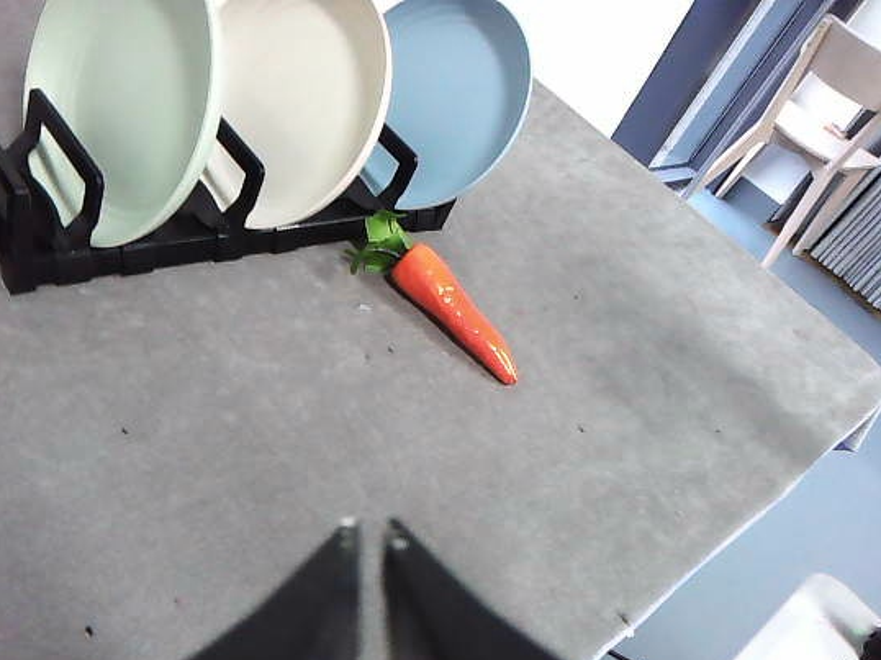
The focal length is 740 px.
Query: Teleop check — nudging the hand 90 cm forward, would it still be short of the rack located at column 41, row 253? Yes or no?
Result: no
Query: State the lateral offset of the rack located at column 41, row 253 with respect to the gripper tips.
Result: Best guess: 20.7 cm to the left.
